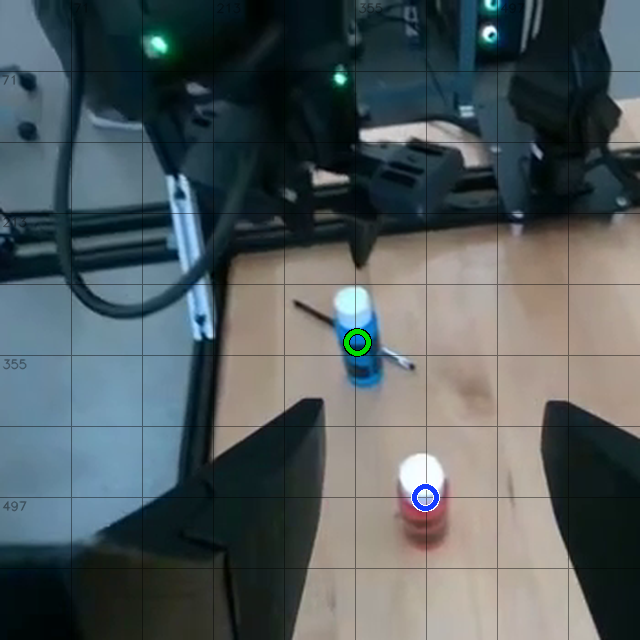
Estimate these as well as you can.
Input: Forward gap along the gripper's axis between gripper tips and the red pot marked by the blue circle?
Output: roughly 8.0 inches
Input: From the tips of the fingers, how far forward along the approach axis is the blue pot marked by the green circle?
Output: roughly 13.1 inches
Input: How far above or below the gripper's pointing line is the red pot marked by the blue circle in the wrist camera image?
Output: 6.6 inches down
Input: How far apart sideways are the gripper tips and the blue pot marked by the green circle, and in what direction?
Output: 1.3 inches left
